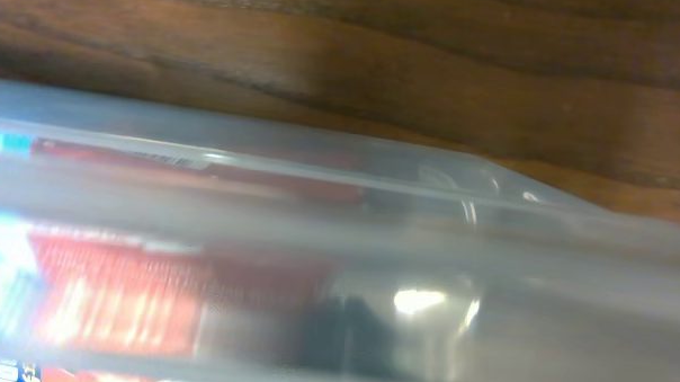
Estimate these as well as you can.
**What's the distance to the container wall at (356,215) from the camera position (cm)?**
11.7

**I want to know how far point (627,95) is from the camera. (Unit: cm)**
10.8

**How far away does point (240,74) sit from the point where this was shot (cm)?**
10.5

